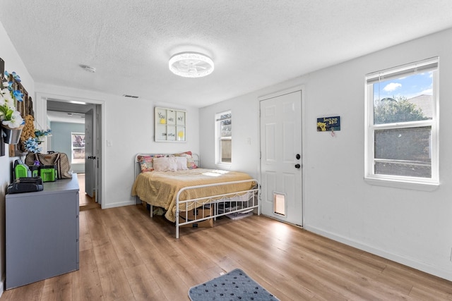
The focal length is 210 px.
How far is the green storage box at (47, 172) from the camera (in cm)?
250.0
